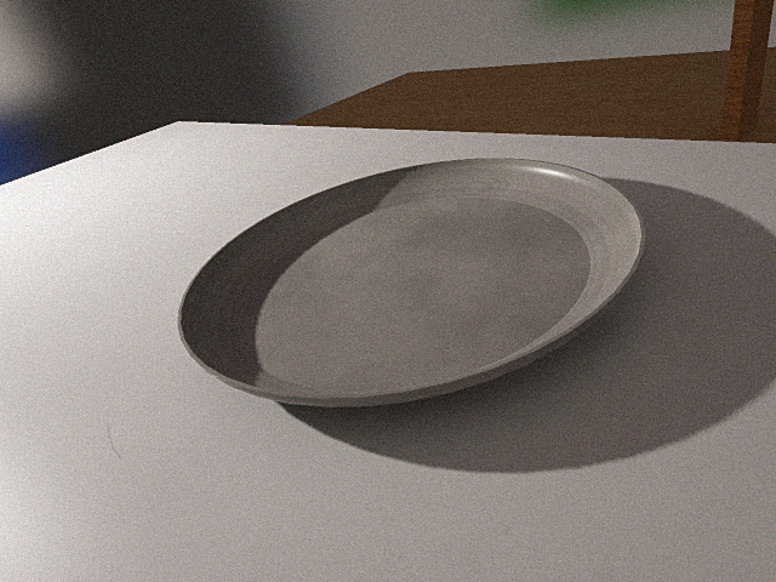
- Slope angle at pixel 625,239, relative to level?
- 41 degrees.
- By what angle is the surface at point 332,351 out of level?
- 0 degrees.
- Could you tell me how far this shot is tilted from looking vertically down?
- 60 degrees.
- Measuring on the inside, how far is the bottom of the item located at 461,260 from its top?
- 2 cm.
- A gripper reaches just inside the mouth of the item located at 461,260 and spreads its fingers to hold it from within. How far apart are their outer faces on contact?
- 22 cm.
